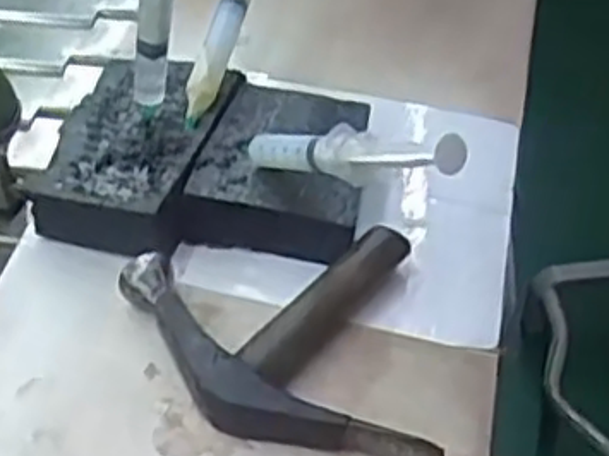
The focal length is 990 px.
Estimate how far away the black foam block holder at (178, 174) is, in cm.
53.8
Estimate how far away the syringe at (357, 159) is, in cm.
44.4
